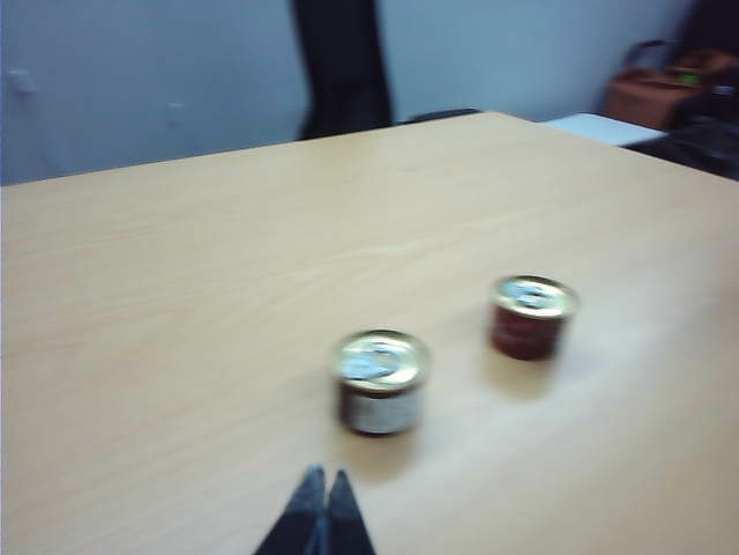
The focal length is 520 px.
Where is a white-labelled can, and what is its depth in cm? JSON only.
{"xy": [381, 382], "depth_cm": 29.1}
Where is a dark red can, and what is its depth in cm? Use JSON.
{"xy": [531, 316], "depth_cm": 35.2}
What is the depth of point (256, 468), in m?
0.288
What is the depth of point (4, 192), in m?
0.625
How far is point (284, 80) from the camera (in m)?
2.155
